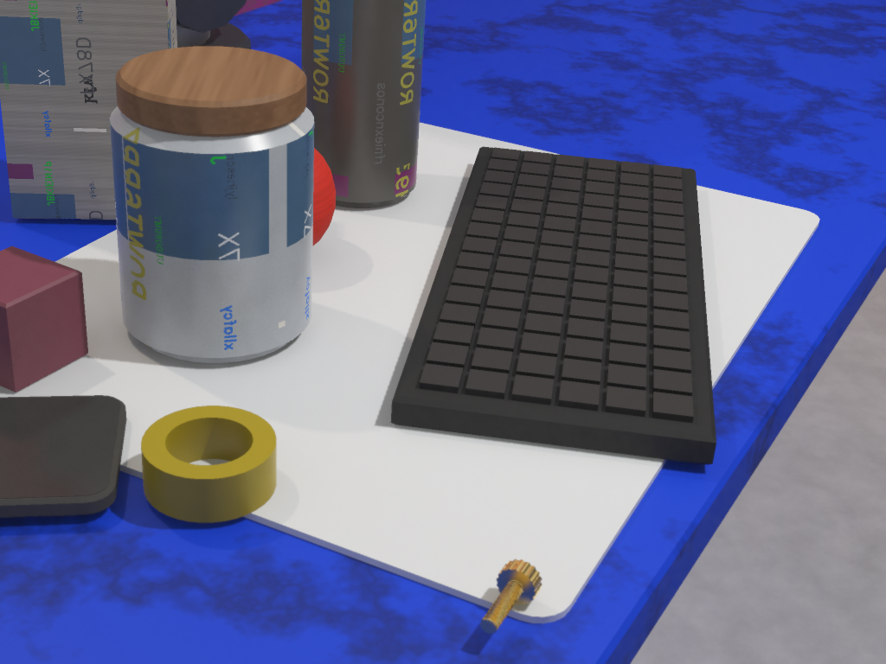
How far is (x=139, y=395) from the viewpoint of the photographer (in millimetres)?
541

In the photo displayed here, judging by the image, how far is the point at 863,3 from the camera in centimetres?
123.9

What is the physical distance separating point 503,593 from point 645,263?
0.26m

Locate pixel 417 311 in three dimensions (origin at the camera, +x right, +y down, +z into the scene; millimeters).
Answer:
(-12, -10, 622)

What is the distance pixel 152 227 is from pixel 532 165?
283mm

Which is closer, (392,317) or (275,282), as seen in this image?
(275,282)

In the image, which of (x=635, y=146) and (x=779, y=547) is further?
(x=779, y=547)

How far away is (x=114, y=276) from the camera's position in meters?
0.64

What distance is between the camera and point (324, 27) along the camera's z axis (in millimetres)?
678

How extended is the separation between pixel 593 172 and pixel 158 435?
355 mm

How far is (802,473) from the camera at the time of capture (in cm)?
193.1

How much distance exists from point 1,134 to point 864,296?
0.52m

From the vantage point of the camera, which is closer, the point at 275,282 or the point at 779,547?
the point at 275,282

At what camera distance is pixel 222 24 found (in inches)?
33.92

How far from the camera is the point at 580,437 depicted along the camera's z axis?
1.709 feet

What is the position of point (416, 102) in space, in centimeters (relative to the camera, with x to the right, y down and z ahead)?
(-1.4, -12.6, 71.4)

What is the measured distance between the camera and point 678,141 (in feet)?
2.84
